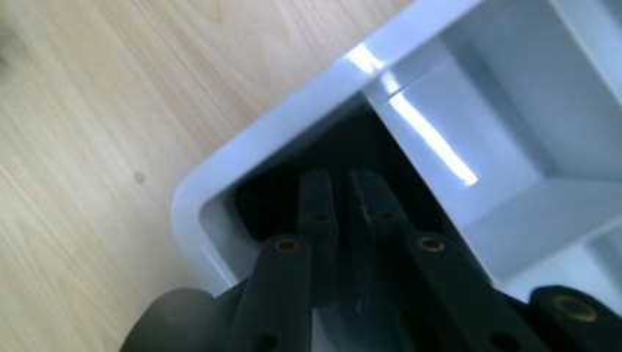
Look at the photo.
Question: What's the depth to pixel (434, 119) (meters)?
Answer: In camera coordinates, pixel (434, 119) has a depth of 0.151 m.

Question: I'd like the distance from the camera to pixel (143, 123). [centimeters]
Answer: Relative to the camera, pixel (143, 123) sits at a depth of 17.1 cm.

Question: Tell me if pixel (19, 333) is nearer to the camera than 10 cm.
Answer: no

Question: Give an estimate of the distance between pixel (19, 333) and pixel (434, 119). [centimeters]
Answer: The estimated distance from pixel (434, 119) to pixel (19, 333) is 27.1 cm.

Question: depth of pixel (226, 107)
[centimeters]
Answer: Along the camera's viewing axis, pixel (226, 107) is 16.4 cm out.

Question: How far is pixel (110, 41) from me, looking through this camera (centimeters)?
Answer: Looking through the camera, pixel (110, 41) is about 16.8 cm away.

